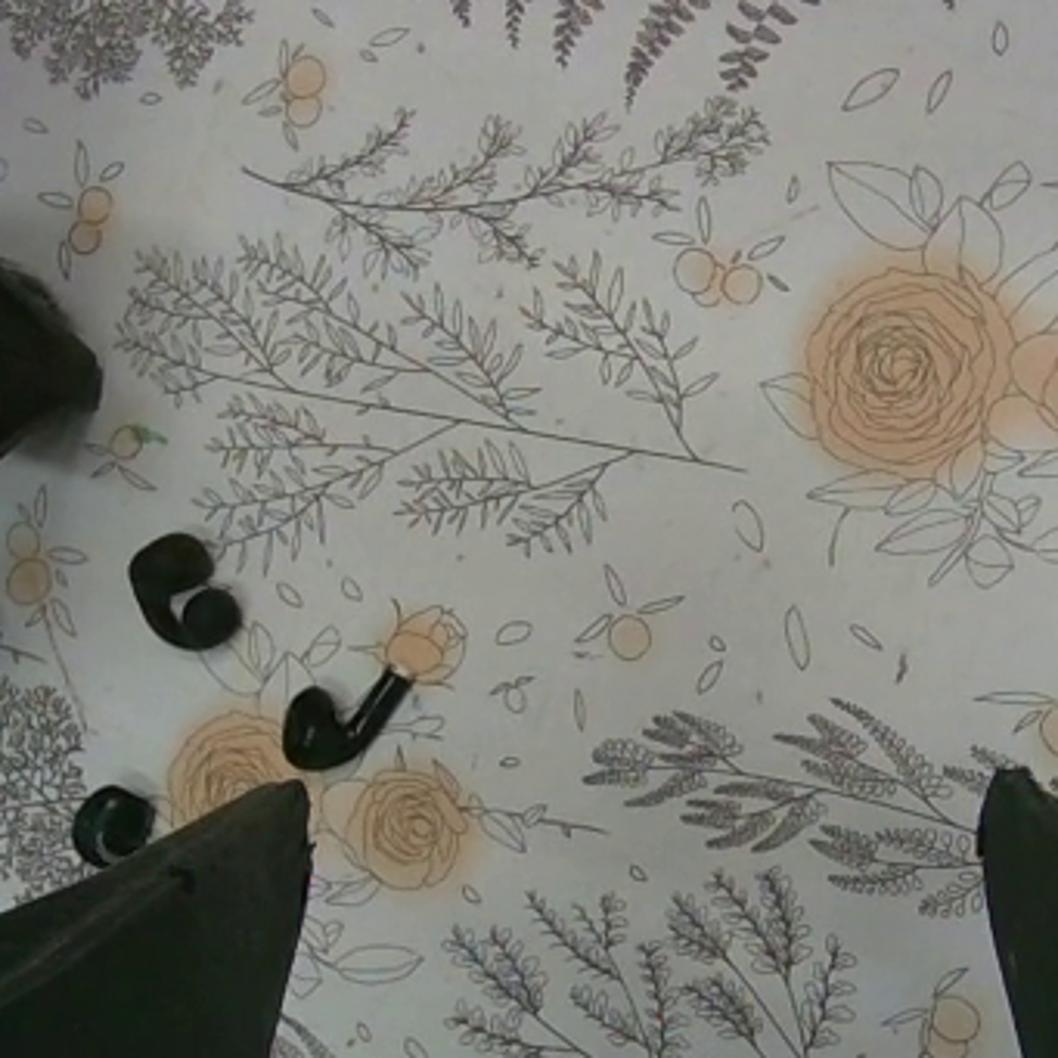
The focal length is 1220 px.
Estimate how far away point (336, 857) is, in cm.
27.0
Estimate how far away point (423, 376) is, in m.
0.27
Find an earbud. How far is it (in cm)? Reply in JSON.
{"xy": [175, 563], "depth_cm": 27.2}
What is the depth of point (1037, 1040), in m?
0.13
